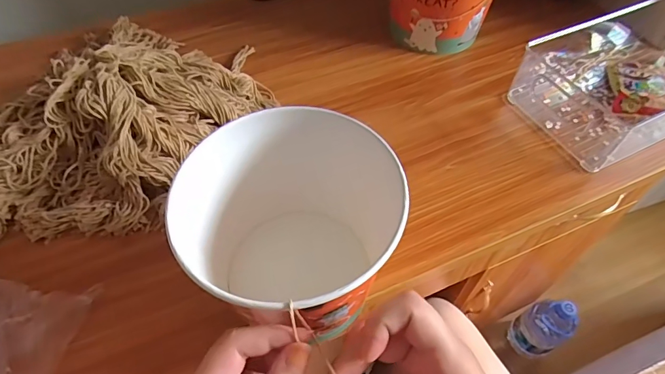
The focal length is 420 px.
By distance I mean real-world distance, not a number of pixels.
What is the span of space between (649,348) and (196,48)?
841mm

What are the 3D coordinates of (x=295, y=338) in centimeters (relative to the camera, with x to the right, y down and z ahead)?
(-2.1, 8.7, 24.2)

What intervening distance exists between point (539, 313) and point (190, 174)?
3.044 ft

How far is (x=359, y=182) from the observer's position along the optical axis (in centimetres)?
38.1

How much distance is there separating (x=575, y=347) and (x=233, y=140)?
132.4 centimetres

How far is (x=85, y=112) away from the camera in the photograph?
418 mm

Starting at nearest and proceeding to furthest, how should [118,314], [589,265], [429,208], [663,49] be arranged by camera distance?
1. [118,314]
2. [429,208]
3. [663,49]
4. [589,265]

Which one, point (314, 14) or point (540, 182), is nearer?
point (540, 182)

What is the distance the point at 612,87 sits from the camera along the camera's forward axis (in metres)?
0.53

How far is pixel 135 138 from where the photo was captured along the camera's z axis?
432 mm

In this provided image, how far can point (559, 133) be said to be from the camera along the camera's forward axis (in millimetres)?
490

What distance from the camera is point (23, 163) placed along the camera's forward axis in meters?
0.44

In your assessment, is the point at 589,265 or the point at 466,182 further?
the point at 589,265

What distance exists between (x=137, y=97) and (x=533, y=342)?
1003 millimetres

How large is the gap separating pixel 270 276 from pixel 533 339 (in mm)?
852

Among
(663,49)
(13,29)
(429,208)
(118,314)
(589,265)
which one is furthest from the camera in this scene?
(589,265)

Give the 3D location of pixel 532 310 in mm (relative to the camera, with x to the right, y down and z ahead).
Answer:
(465, 288, 981)

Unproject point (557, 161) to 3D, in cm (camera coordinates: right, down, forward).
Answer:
(25.3, -2.8, 47.4)

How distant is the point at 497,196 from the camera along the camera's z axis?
45.2 centimetres

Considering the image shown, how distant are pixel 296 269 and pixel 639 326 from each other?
4.200ft

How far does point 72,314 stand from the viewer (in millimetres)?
367

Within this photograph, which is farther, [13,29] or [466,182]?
[13,29]

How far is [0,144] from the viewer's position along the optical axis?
433mm
